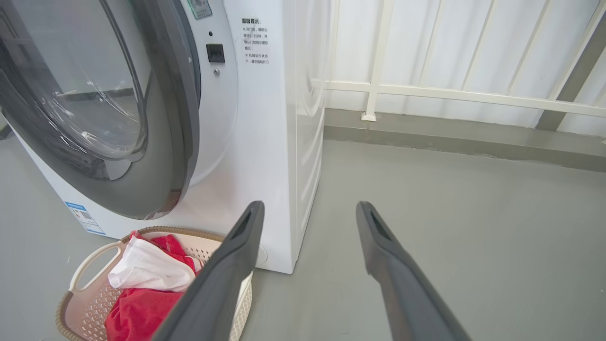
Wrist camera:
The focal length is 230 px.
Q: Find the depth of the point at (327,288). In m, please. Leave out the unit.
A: 0.551
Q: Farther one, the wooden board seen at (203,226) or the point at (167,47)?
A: No wooden board visible
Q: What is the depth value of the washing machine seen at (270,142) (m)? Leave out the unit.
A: 0.349
